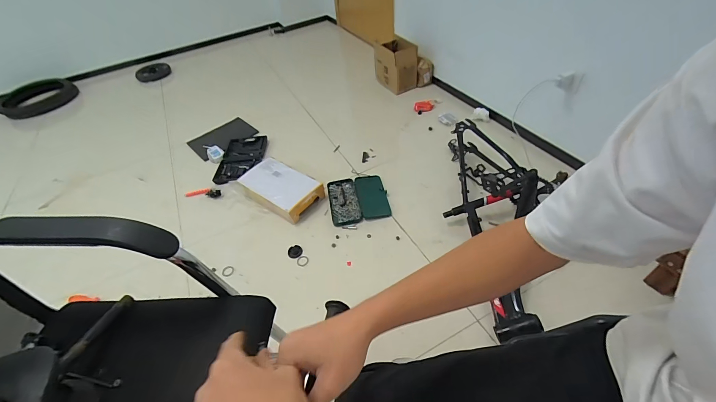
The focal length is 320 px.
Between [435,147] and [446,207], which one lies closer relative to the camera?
[446,207]

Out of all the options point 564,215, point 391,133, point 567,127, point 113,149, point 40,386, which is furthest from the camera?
point 113,149

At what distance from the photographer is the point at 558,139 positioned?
1.383m

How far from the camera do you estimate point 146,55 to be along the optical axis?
222.5cm

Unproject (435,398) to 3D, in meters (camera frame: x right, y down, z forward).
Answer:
(0.102, 0.261, 0.416)

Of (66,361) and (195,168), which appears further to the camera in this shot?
(195,168)

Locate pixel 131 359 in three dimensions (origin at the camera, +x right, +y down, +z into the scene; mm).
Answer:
(-376, 263, 524)

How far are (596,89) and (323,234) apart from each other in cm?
121.1

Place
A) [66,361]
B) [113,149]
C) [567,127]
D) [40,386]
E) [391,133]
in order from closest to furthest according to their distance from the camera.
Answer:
1. [40,386]
2. [66,361]
3. [567,127]
4. [391,133]
5. [113,149]

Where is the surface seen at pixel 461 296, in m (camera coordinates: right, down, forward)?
(0.117, 0.108, 0.356)

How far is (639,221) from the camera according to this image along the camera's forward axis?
0.261 meters

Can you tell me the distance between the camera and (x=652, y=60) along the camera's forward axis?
1.171 metres

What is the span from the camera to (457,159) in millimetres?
1479

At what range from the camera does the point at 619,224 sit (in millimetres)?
273

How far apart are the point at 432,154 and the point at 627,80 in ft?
2.561

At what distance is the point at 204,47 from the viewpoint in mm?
2221

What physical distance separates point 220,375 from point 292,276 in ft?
2.861

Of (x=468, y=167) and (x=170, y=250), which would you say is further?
(x=468, y=167)

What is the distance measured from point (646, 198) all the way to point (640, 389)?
224mm

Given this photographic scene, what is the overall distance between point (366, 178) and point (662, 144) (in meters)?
1.209

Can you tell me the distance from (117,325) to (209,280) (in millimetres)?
171

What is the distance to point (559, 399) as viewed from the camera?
0.362 meters

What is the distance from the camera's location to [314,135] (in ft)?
5.244
